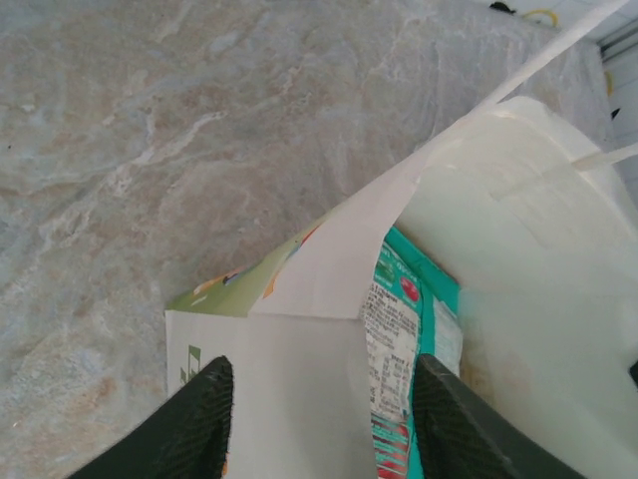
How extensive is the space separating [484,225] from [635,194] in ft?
2.030

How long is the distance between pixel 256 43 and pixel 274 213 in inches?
6.61

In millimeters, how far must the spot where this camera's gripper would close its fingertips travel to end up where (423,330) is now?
135

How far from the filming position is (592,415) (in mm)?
193

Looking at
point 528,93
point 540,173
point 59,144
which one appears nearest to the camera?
point 540,173

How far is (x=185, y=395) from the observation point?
2.85 inches

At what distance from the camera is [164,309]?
309 millimetres

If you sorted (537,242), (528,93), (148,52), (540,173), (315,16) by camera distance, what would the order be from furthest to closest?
(528,93), (315,16), (148,52), (537,242), (540,173)

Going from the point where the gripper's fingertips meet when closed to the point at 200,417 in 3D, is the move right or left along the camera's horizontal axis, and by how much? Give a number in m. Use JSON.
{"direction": "left", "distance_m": 0.023}

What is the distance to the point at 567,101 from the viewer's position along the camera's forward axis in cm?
56.6

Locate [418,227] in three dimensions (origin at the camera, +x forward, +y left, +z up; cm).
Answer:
(22.6, -5.8, 0.8)

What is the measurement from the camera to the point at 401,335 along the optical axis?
7.93 inches

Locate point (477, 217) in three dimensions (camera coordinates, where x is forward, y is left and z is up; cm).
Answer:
(19.5, -7.9, 1.2)

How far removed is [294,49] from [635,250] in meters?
0.344

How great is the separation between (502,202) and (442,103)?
12.86 inches

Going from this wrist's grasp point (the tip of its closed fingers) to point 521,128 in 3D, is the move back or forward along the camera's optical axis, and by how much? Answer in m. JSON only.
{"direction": "forward", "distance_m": 0.038}

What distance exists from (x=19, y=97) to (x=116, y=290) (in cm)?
16.2

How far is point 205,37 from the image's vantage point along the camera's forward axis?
357 mm

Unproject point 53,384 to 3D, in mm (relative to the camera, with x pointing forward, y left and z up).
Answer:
(274, 187, -101)

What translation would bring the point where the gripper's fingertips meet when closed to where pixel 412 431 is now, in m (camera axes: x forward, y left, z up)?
(0.093, -0.045, -0.059)

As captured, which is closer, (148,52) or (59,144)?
(59,144)

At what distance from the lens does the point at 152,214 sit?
316 mm

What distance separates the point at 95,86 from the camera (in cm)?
31.3

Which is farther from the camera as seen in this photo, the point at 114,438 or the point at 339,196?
the point at 339,196

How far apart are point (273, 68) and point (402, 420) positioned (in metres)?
0.331

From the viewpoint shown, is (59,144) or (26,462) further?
(59,144)

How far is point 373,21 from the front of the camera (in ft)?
1.442
